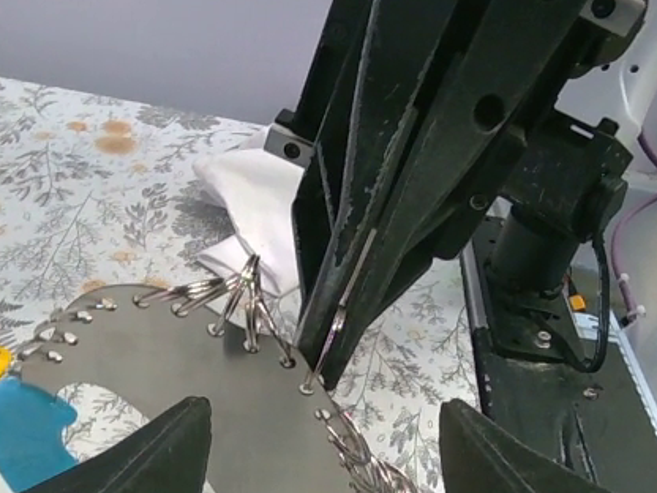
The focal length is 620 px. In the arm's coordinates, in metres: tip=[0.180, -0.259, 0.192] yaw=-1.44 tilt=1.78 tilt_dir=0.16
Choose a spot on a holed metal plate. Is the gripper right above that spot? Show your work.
Holed metal plate: at (256, 451)
Spot straight below the gripper: (320, 416)
Error right in the image ≈ -0.014 m
Error up in the image ≈ -0.001 m
Image right, in the arm's axes = (cos(yaw), sin(yaw)) = (cos(-1.44), sin(-1.44)) = (0.130, -0.991)
Image up, in the arm's axes = (-sin(yaw), cos(yaw)) = (0.991, 0.130)
Move = error right * image right + error up * image up = -0.014 * (0.130, -0.991) + (-0.001) * (0.991, 0.130) = (-0.003, 0.014) m
Target = tip + move = (0.180, -0.259) + (-0.003, 0.014) = (0.177, -0.245) m
Distance to move = sqrt((-0.003)^2 + 0.014^2) = 0.014 m
Lined up (within 0.02 m)? 0.014 < 0.02, so yes
